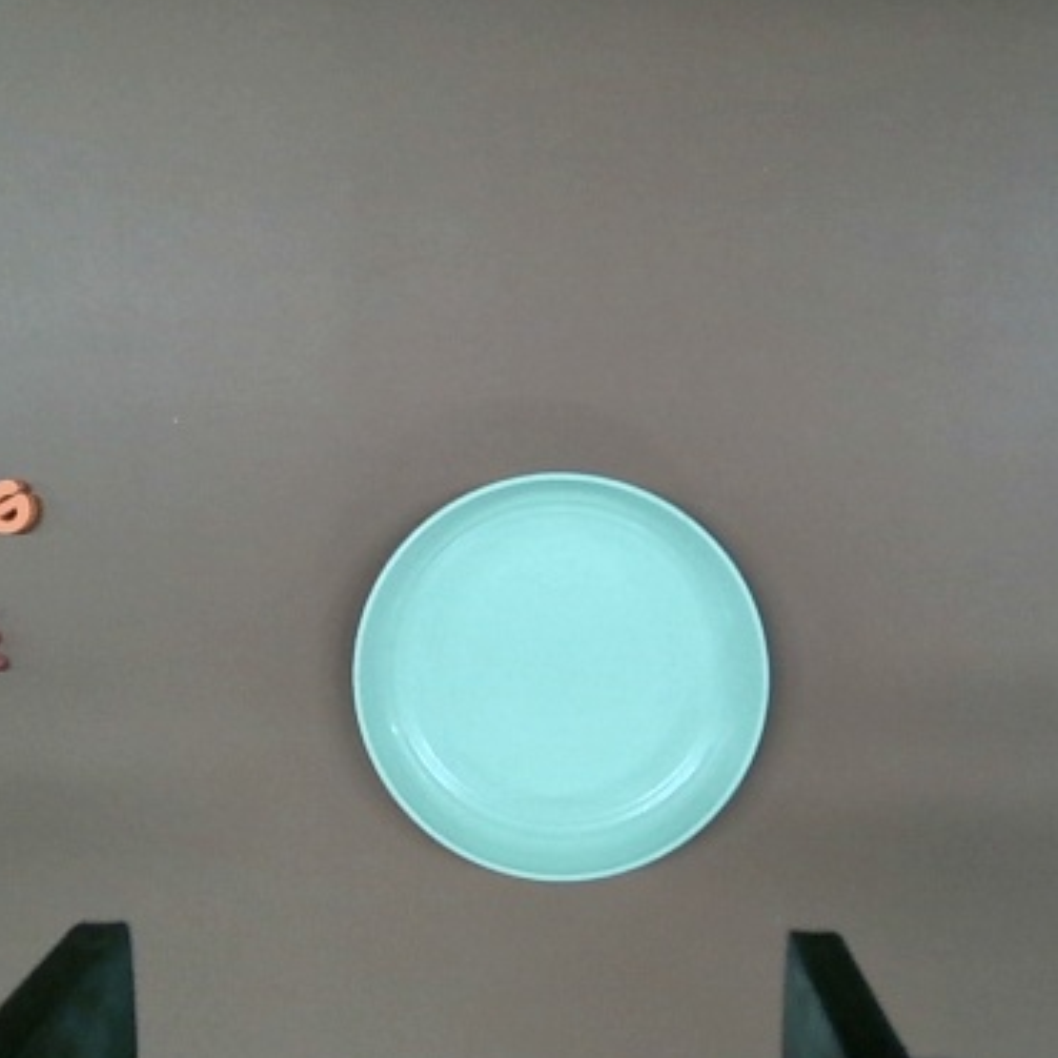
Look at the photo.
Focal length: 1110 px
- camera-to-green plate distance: 55 centimeters
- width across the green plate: 20 centimeters
